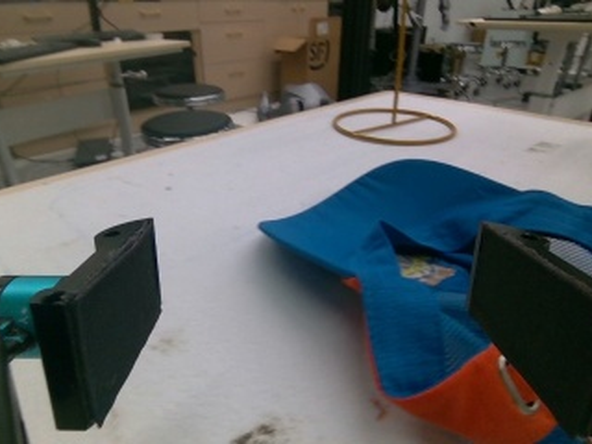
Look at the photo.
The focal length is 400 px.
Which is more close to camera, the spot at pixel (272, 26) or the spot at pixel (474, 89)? I'd say the spot at pixel (272, 26).
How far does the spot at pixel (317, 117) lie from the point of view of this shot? It's about 59.1 cm away.
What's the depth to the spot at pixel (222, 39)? Around 282.7 cm.
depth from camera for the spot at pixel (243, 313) Roughly 22.5 cm.
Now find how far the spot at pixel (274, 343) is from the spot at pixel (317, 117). The distance is about 44.3 cm.
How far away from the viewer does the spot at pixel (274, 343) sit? 20.6 cm or so.
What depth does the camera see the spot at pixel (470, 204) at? It's 28.1 cm away.
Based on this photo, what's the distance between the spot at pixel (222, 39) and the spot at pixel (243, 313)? Looks like 297.2 cm.
